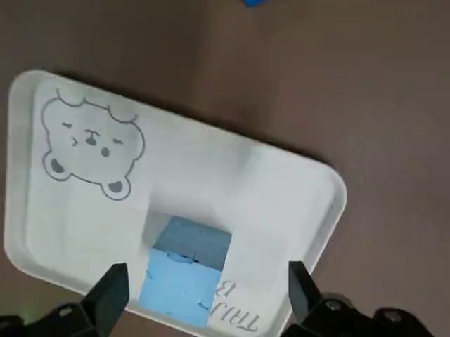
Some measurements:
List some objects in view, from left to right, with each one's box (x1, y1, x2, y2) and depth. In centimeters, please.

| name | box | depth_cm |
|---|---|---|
| white rectangular tray | [4, 70, 347, 337] | 27.0 |
| blue object | [139, 216, 231, 328] | 22.0 |

